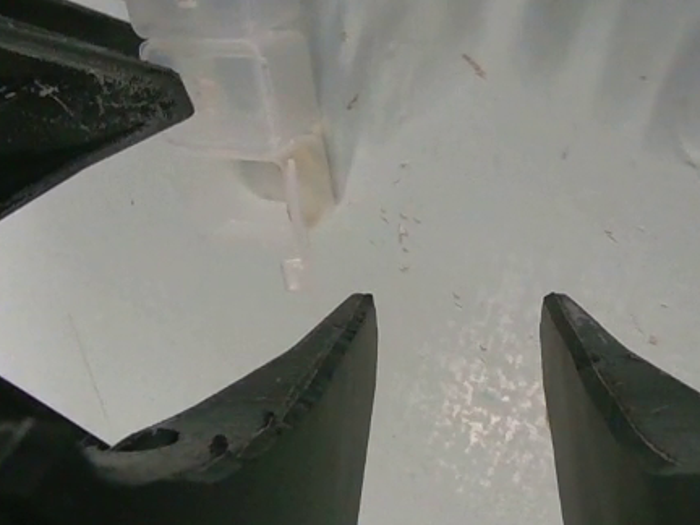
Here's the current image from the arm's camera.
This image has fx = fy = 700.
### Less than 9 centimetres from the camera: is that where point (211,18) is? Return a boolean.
false

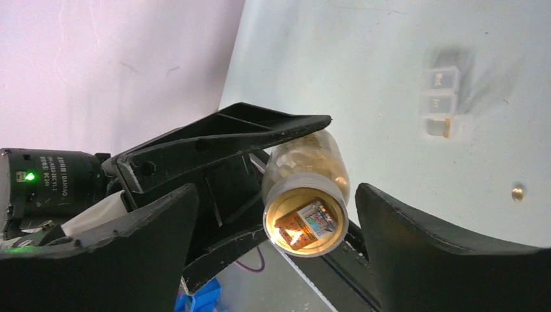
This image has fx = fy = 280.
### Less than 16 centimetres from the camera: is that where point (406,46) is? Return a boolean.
false

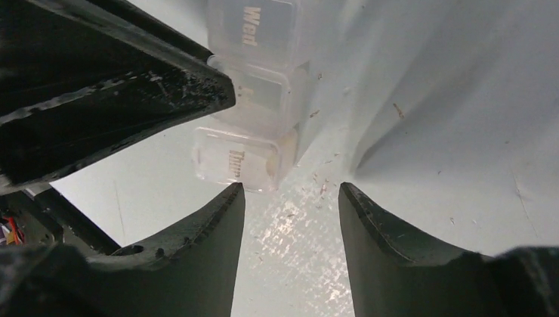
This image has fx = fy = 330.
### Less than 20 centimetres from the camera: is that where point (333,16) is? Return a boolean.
true

